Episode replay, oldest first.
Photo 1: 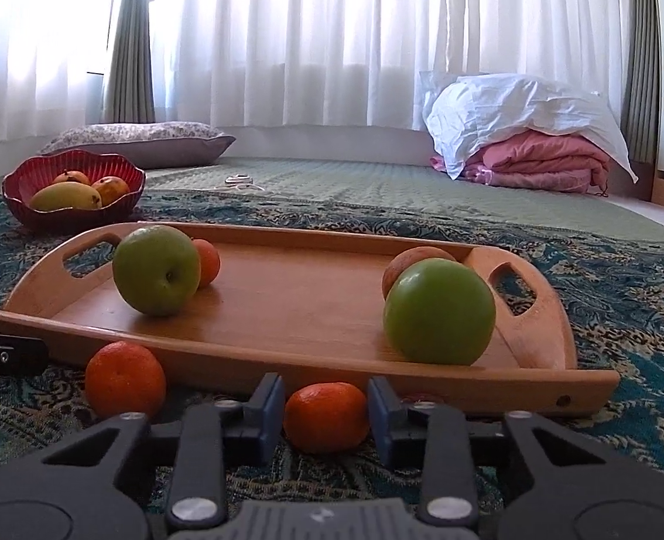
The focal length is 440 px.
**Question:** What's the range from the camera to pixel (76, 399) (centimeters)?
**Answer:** 18.1 cm

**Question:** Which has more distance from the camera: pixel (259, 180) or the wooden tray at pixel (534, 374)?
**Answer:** pixel (259, 180)

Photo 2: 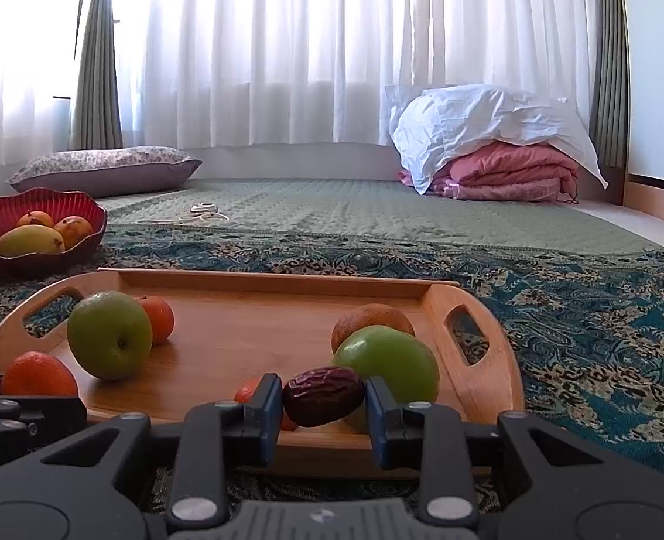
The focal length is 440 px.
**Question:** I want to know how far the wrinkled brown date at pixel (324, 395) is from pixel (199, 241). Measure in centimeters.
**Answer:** 57.6 cm

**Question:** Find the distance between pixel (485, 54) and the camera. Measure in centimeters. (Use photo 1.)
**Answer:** 155.1 cm

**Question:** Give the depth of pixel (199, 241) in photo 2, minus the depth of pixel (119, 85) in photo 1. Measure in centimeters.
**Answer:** -89.7 cm

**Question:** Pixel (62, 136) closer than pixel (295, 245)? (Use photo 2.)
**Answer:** no

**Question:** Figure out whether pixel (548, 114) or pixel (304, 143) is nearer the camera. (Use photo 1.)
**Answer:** pixel (548, 114)

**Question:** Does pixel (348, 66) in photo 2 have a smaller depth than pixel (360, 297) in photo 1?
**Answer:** no

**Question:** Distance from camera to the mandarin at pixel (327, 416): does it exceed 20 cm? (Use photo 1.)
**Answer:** no

